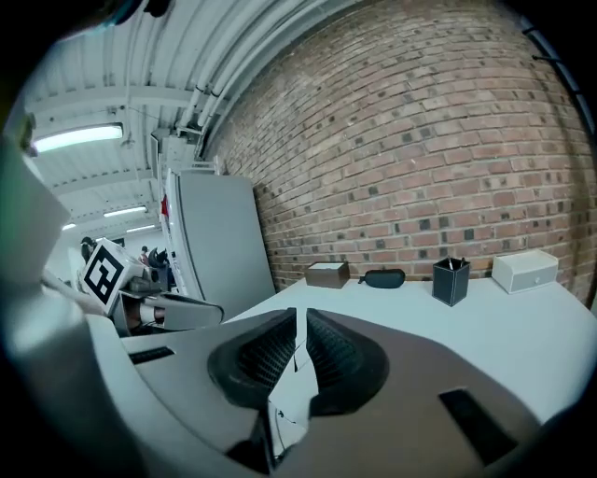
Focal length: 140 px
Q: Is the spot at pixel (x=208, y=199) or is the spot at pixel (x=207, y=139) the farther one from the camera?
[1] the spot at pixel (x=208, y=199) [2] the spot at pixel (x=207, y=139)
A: [2] the spot at pixel (x=207, y=139)
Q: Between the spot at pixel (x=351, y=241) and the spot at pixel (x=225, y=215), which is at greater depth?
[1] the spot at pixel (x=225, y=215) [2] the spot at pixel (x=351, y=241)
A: [1] the spot at pixel (x=225, y=215)
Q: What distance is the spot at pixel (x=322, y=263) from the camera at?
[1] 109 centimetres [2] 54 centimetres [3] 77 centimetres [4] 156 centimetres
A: [3] 77 centimetres
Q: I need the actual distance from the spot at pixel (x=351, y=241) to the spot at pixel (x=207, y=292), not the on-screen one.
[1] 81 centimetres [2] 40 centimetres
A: [1] 81 centimetres
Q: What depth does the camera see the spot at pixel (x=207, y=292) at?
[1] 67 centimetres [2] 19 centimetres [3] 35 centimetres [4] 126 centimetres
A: [1] 67 centimetres
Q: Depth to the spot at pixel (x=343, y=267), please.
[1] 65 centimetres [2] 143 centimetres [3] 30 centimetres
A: [1] 65 centimetres
